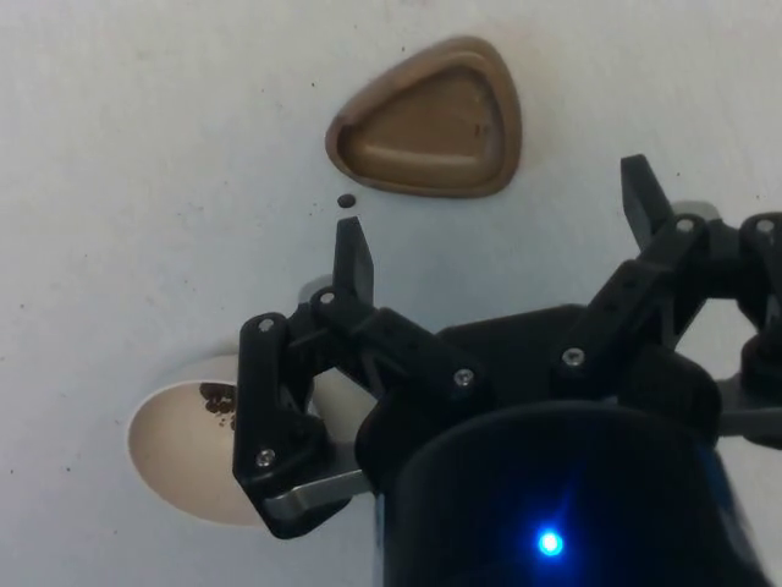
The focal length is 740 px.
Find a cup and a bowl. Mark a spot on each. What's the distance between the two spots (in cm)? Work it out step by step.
Cup: at (185, 454), depth ~ 47.9 cm
Bowl: at (428, 122), depth ~ 37.0 cm
Offset across the image ~ 24.0 cm
Depth offset = 47.9 - 37.0 = 10.9 cm
Total distance = sqrt(offset across the image**2 + depth offset**2) = sqrt(24.0**2 + 10.9**2) = 26.4 cm
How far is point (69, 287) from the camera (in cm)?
45.1
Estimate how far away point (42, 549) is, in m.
0.591
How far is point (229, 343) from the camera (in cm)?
46.2
